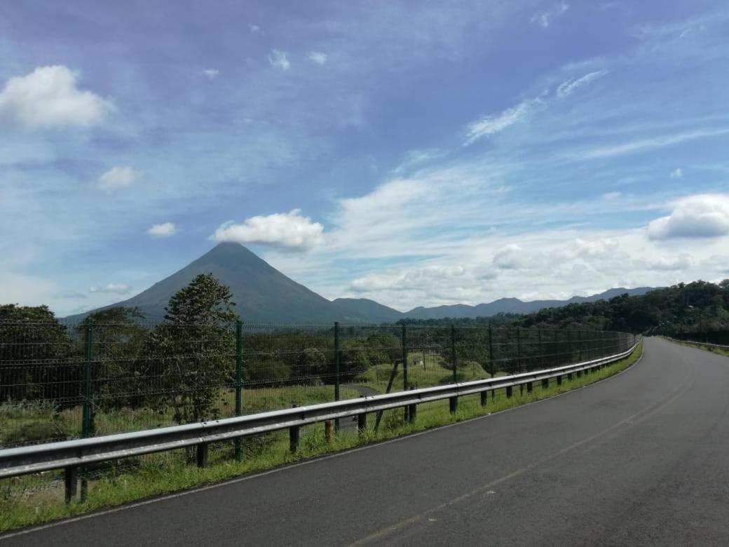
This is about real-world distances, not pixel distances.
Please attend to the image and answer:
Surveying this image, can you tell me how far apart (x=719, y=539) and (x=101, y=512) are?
604 cm

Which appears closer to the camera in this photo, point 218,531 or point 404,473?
point 218,531

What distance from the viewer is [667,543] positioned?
516 cm

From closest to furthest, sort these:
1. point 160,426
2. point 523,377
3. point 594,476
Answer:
point 594,476
point 160,426
point 523,377

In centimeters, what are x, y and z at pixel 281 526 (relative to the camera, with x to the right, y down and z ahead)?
(-80, 242, 580)

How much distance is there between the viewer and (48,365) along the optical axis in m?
7.75

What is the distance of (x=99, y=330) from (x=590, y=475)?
275 inches

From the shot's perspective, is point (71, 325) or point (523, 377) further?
point (523, 377)

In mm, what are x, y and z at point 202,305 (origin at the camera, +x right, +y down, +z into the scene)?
(-3465, 681, 12922)

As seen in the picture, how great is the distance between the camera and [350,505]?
21.1 feet

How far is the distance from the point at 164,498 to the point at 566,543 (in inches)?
176

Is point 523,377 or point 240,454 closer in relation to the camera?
point 240,454

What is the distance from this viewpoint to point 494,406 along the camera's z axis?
15469mm

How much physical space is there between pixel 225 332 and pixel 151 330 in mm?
1822

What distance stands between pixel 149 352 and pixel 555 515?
20.4ft

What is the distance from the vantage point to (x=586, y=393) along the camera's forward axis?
19234mm

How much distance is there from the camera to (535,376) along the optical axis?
62.6ft

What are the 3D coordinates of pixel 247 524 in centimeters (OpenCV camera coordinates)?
(-114, 244, 590)

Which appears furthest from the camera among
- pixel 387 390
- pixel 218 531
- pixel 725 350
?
pixel 725 350

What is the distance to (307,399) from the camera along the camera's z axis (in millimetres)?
11883

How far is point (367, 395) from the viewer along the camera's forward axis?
12.9 meters

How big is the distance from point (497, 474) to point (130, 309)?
87.4ft

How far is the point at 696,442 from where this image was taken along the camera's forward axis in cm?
993
